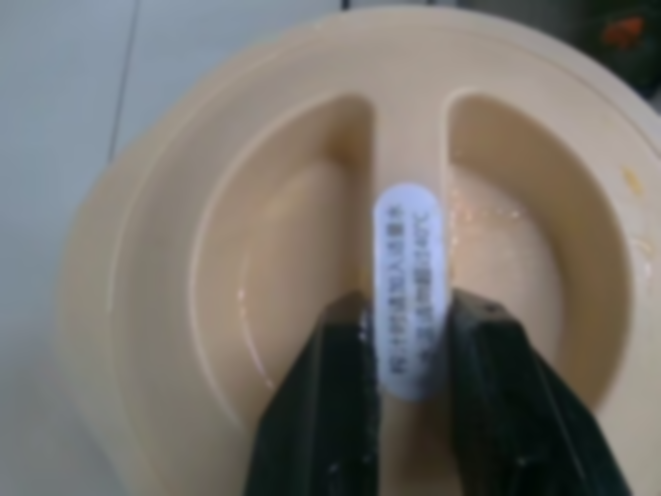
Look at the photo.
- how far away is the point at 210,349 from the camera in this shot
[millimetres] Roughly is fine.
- 101 millimeters.
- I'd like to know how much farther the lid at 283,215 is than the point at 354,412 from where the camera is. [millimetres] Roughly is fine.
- 54 millimeters.
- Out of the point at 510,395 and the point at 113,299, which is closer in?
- The point at 510,395.
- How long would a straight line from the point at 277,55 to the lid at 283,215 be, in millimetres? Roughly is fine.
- 38 millimeters.
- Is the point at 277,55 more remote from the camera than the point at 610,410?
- Yes.
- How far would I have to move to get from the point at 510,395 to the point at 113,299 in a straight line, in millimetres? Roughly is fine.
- 76 millimeters.
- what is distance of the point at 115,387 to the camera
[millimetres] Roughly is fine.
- 94 millimeters.
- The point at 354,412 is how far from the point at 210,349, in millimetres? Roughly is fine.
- 46 millimeters.
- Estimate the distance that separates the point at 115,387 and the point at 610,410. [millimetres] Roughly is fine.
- 93 millimeters.
